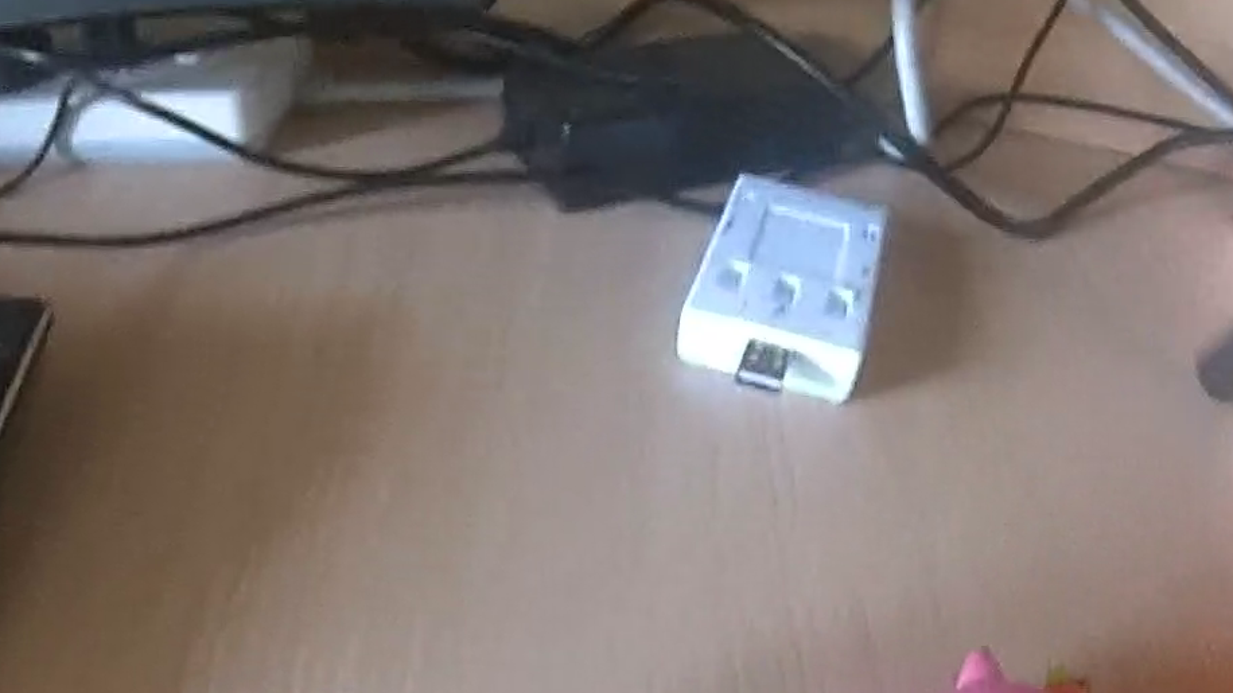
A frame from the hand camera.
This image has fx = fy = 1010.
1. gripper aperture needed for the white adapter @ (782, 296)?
about 4.6 cm
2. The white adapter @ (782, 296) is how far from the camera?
about 25.6 cm
